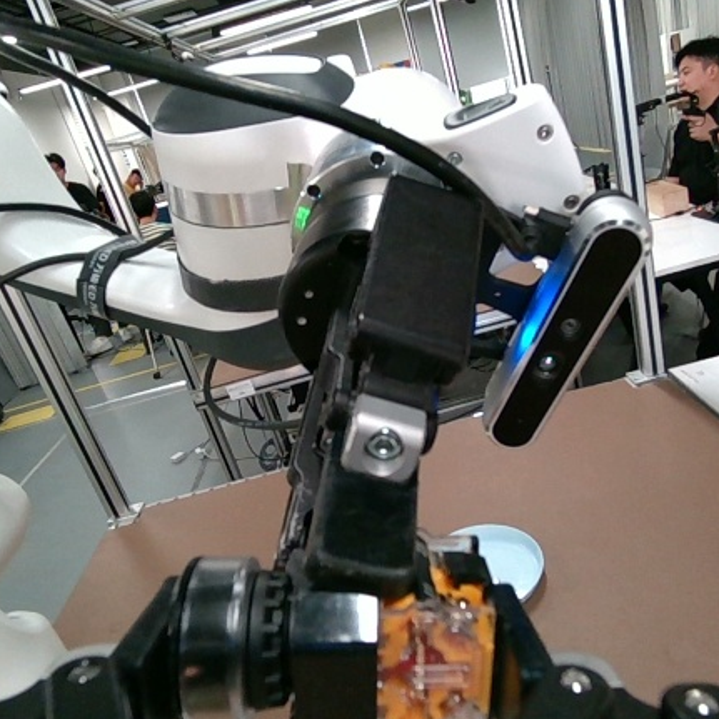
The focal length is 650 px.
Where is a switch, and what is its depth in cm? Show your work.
Location: (419, 663)
Edges: (379, 653), (492, 653)
Size in the image = 492 − 379 = 113 px
Actual size ≈ 2.3 cm
Depth = focal length × actual size / size in the image = 650 × 2.3 / 113 = 13.2 cm
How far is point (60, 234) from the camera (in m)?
0.415
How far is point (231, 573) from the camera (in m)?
0.135
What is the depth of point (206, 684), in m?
0.124
